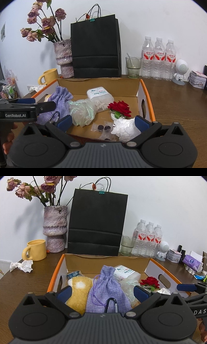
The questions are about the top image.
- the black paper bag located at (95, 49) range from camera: 0.429 m.
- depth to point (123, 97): 0.335 m.
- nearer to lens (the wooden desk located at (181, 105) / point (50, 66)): The wooden desk located at (181, 105).
